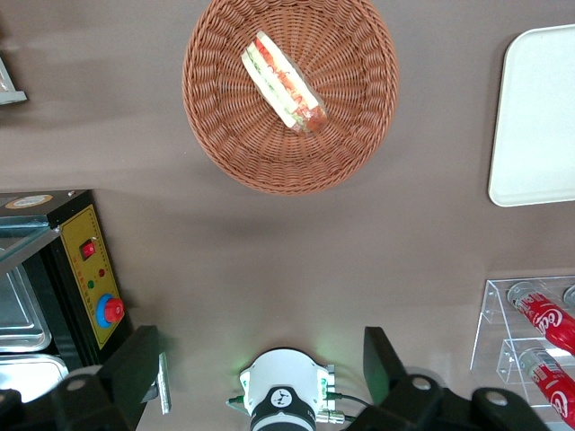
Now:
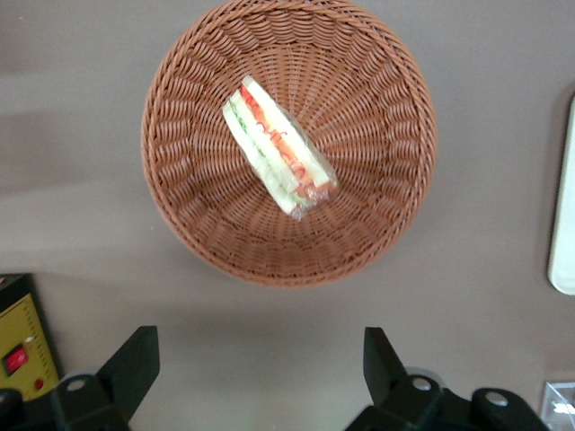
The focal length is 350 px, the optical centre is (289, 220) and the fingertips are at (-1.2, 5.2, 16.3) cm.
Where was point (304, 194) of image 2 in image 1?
[301, 113]
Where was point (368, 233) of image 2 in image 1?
[349, 153]
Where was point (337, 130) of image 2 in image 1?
[327, 74]
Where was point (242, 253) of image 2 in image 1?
[255, 169]
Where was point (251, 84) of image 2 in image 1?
[263, 37]
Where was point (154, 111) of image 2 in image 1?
[192, 57]
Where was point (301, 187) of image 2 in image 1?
[299, 109]
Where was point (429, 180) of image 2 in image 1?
[393, 111]
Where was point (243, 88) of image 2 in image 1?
[257, 40]
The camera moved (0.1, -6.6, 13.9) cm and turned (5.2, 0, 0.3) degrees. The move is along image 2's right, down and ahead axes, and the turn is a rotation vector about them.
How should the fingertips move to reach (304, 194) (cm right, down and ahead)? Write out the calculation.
Same point in image 1: (301, 113)
Lens distortion: small
With the camera's turn undone = (301, 113) rotated by (-5.2, 0, -0.3) degrees = (300, 147)
Disparity in y = 147 - 194 = -47 px
Pixels from centre = 147 - 220 = -73 px
Depth = (focal length * move down - pixels from centre * move ahead) / disparity = (350 * (-6.6) - (-73) * 13.9) / (-47) = (-2310 - (-1014.7)) / (-47) = -1295.3 / (-47) = 27.6 cm
Right of the camera = (x - centre x) * depth / focal length = (304 - 289) * 27.6 / 350 = 1.2 cm
Down from the camera = (y - centre y) * depth / focal length = (194 - 220) * 27.6 / 350 = -2.1 cm
From the fingertips = (right, down, depth) - fingertips = (1.2, -2.1, 27.6) - (-1.2, 5.2, 16.3) = (2.4, -7.3, 11.3) cm
Between the fingers? no
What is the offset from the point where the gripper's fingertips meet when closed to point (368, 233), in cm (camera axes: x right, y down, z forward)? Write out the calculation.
Same point in image 1: (349, 153)
Lens distortion: small
With the camera's turn undone = (349, 153) rotated by (-5.2, 0, -0.3) degrees = (348, 185)
Disparity in y = 185 - 233 = -48 px
Pixels from centre = 185 - 220 = -35 px
Depth = (focal length * move down - pixels from centre * move ahead) / disparity = (350 * (-6.6) - (-35) * 13.9) / (-48) = (-2310 - (-486.5)) / (-48) = -1823.5 / (-48) = 38.0 cm
Right of the camera = (x - centre x) * depth / focal length = (368 - 289) * 38.0 / 350 = 8.6 cm
Down from the camera = (y - centre y) * depth / focal length = (233 - 220) * 38.0 / 350 = 1.4 cm
From the fingertips = (right, down, depth) - fingertips = (8.6, 1.4, 38.0) - (-1.2, 5.2, 16.3) = (9.8, -3.8, 21.7) cm
Between the fingers? no
